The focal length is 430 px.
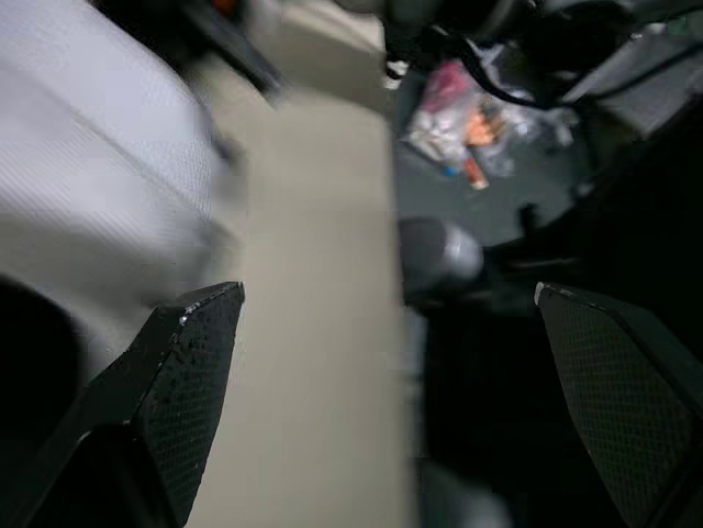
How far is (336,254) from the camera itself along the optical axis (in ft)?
0.778

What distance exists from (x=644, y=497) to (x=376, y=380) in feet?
0.512

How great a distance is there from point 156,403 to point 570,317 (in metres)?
0.079

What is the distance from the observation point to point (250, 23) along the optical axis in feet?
0.662

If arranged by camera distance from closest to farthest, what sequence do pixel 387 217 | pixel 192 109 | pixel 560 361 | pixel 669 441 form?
pixel 669 441, pixel 560 361, pixel 192 109, pixel 387 217

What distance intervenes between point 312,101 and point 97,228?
0.195 metres

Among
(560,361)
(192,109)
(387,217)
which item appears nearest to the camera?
(560,361)

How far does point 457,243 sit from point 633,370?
1.155 feet

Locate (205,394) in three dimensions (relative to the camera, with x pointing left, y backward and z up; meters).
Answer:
(0.027, -0.079, -0.024)

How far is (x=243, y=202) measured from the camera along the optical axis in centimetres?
22.1

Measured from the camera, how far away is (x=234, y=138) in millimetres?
235

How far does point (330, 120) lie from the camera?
0.925 ft

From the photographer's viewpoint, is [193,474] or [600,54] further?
[600,54]

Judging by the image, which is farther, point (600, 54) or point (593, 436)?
point (600, 54)

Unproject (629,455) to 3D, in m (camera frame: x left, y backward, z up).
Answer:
(-0.045, -0.069, -0.031)

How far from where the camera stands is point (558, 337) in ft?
0.312

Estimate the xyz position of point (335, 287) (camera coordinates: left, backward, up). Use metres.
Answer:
(0.009, -0.227, -0.012)

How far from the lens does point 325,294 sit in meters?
0.223

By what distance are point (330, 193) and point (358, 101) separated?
0.090m

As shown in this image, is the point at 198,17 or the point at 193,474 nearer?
the point at 193,474

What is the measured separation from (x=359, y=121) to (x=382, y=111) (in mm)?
27

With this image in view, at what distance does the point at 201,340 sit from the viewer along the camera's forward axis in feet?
0.255

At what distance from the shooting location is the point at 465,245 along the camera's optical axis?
42.1 centimetres
